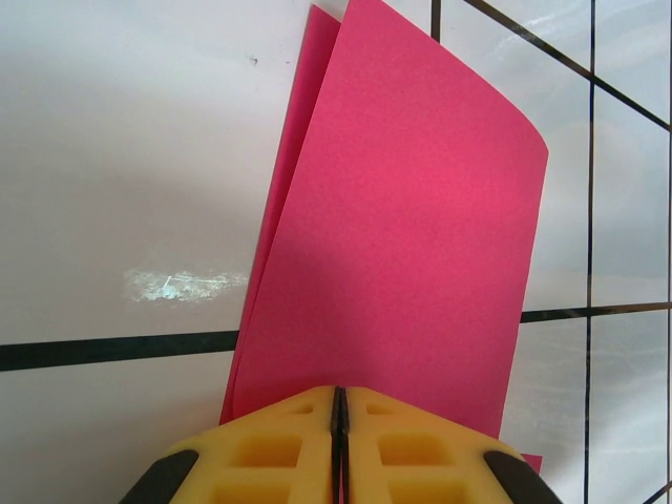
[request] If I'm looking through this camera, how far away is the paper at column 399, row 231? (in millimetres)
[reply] 108mm
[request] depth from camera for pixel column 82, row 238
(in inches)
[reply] 2.7in
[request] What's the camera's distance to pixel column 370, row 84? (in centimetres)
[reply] 10.2cm
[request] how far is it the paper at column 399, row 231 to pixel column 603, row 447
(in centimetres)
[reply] 15.5cm
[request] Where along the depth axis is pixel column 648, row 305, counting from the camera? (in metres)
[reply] 0.213m
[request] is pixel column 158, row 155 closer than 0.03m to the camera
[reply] no
